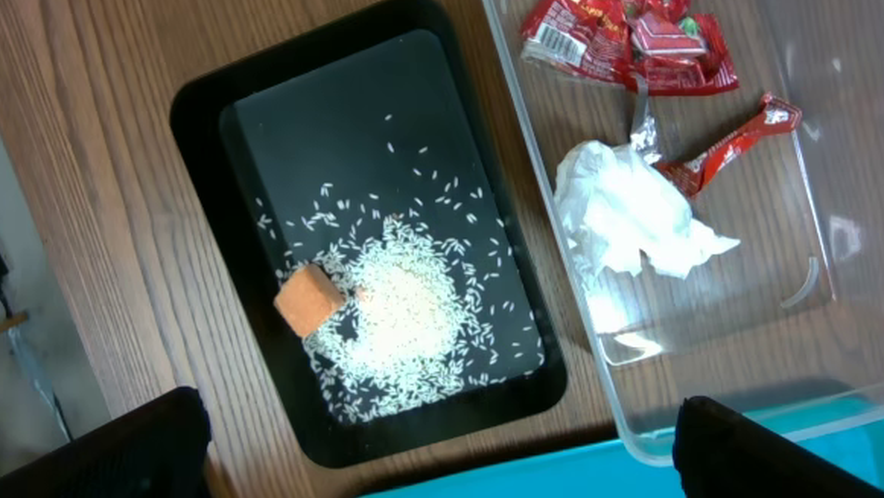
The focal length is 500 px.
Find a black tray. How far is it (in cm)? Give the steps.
Position in the image: (263, 107)
Edge pixels: (296, 38), (454, 435)
Size in the image = √((454 − 296)² + (435 − 38)²) = 427 px
Actual size ≈ 27.6 cm
Depth = focal length × actual size / size in the image = 500 × 27.6 / 427 = 32.3 cm
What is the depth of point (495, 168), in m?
0.33
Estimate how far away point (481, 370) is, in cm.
35.2
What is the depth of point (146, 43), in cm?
34.0
